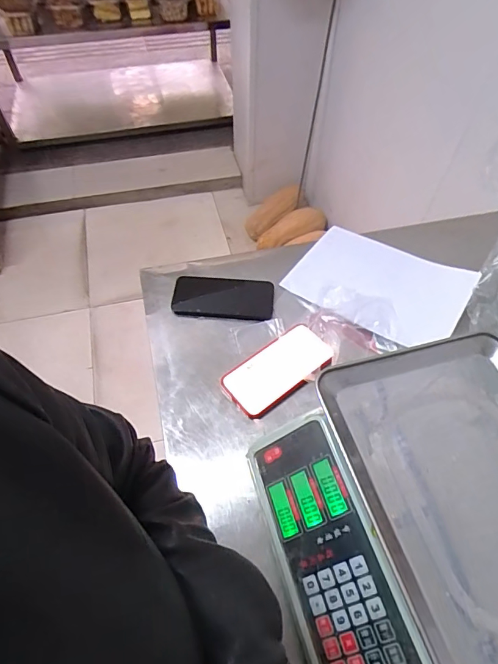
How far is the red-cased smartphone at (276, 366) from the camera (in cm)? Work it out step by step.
Opposite edges: (234, 403), (319, 337)
Real size across the view ≈ 15.3 cm
Size in pixels = sqrt((319 - 234)^2 + (403 - 337)^2) = 108 px
Focal length ≈ 430 px
Distance = focal length * real size / size in pixels = 430 * 15.3 / 108 = 60.9 cm
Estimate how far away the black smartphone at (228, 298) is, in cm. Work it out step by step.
Opposite edges: (172, 295), (274, 302)
Real size across the view ≈ 16.3 cm
Size in pixels = sqrt((274 - 172)^2 + (302 - 295)^2) = 102 px
Distance = focal length * real size / size in pixels = 430 * 16.3 / 102 = 68.7 cm
